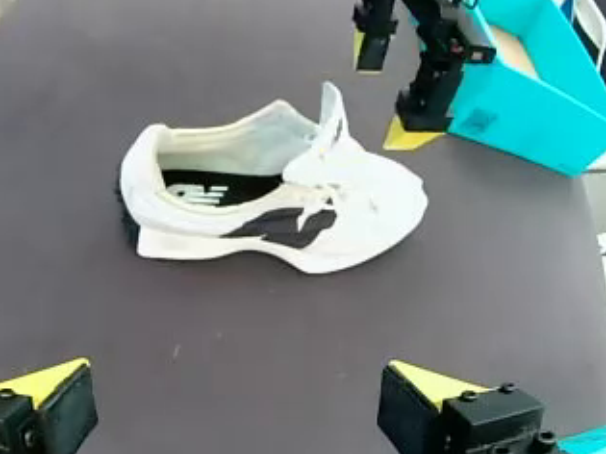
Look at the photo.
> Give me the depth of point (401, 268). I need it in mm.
Its depth is about 415 mm.
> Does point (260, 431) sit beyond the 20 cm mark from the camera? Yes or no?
Yes
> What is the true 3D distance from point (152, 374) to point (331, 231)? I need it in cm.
Just about 20 cm.
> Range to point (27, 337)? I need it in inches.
Estimated at 11 in.
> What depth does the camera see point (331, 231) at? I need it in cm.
35 cm, roughly.
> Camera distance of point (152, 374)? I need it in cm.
Approximately 30 cm.
